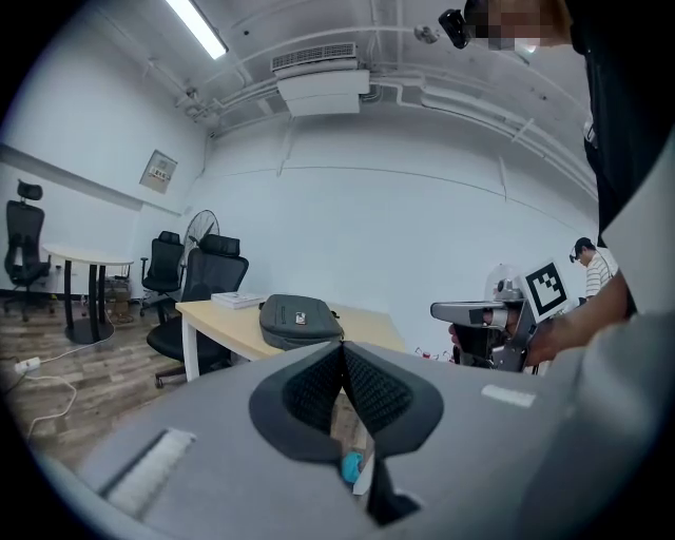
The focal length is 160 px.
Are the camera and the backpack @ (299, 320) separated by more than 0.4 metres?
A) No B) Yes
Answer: B) Yes
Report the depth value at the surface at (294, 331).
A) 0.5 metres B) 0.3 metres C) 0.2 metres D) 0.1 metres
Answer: A) 0.5 metres
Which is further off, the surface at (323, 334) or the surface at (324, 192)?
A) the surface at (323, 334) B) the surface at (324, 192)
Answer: B) the surface at (324, 192)
